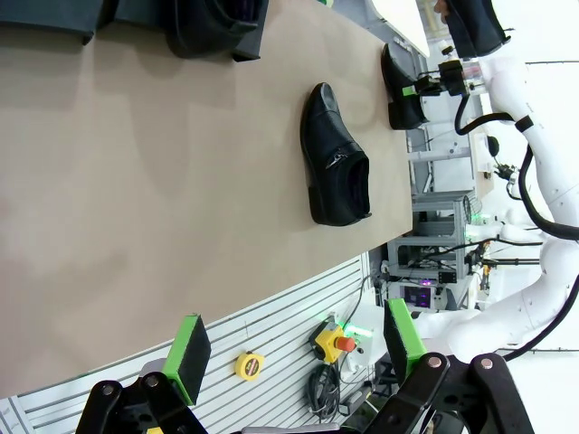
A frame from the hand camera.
the shoe near (x=338, y=165) width, estimated (millimetres):
104
Euclidean distance the yellow tape measure near (x=250, y=363) to the shoe near (x=338, y=165) (millimetres):
437
camera depth of the yellow tape measure near (x=250, y=363) (millimetres):
642
the shoe near (x=338, y=165) range from camera (millimetres):
547
